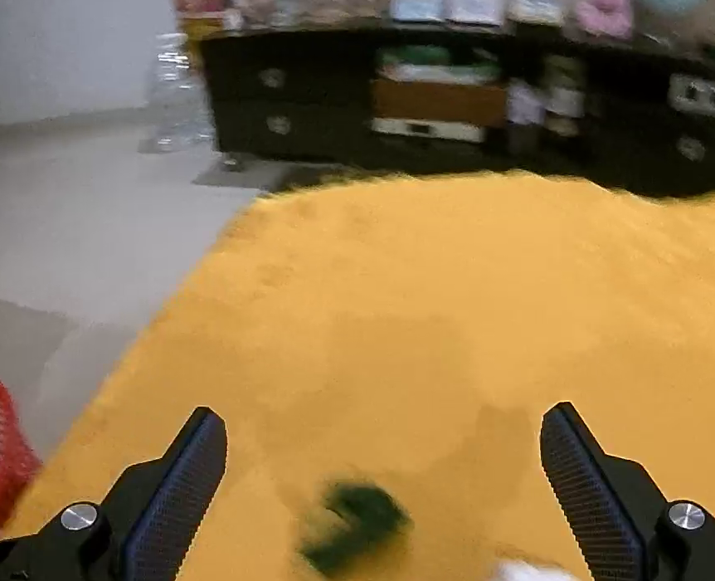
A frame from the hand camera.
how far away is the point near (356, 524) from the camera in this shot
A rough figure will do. about 24 cm
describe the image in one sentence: A blurry view between two black gripper fingers shows a yellow cloth surface with a small dark green item and part of something white on it, with a pale floor and a cluttered black cabinet behind.
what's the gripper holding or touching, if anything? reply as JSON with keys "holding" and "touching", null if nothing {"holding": null, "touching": null}
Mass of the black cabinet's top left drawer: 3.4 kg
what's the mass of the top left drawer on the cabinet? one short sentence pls The top left drawer has a mass of 3.4 kg.
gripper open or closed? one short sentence The gripper is open.
